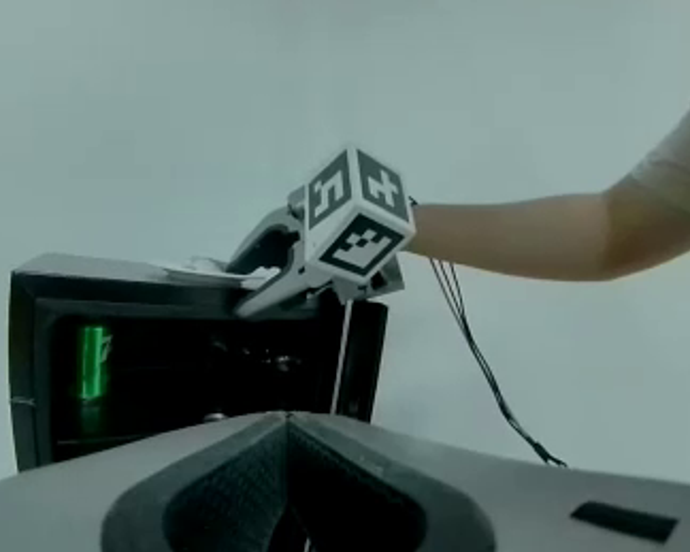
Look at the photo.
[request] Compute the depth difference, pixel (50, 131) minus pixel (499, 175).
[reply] -301 mm
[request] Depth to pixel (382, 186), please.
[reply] 244 mm
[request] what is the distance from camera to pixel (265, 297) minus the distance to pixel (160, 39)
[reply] -232 mm
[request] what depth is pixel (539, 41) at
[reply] 638 mm
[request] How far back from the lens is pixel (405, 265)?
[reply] 764 mm
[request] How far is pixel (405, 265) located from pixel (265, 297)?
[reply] 514 mm
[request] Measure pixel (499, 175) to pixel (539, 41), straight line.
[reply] 369 mm
